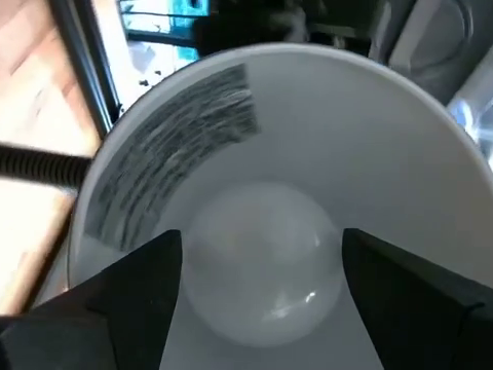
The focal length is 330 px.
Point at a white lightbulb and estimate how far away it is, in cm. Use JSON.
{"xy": [252, 261], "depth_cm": 14.1}
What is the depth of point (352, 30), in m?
0.205
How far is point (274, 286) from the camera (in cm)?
14.2
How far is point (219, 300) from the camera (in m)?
0.142
